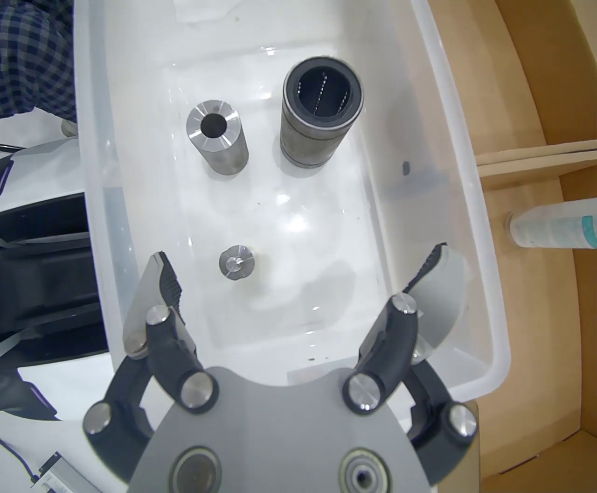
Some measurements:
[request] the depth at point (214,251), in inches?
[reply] Roughly 7.9 inches
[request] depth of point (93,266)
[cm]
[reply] Roughly 47.6 centimetres
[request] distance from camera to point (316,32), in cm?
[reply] Roughly 20.0 centimetres
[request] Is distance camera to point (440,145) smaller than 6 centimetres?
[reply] No
